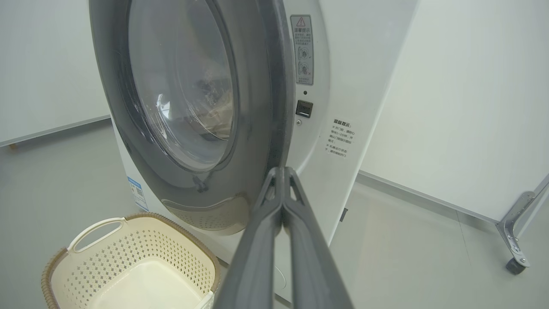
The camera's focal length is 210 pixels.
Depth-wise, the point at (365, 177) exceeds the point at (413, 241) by 0.308 m.
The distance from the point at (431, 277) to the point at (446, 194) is 0.369 m.
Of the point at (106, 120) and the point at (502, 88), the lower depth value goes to the point at (502, 88).
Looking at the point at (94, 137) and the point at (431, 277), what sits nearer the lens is the point at (431, 277).
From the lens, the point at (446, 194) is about 0.823 m away.
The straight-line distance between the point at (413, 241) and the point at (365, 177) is 0.382 m.
